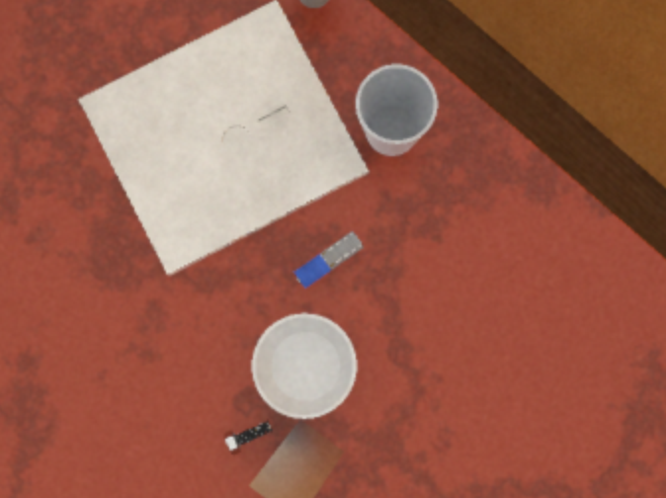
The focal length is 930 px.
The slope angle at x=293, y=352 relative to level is 0 degrees.
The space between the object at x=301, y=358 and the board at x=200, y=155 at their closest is 9 cm.
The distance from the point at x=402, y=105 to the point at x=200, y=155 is 19 cm.
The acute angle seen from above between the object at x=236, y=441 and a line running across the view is 24 degrees.
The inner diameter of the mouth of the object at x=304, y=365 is 9 cm.
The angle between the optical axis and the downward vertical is 8 degrees.
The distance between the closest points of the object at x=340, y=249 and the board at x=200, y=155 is 4 cm.
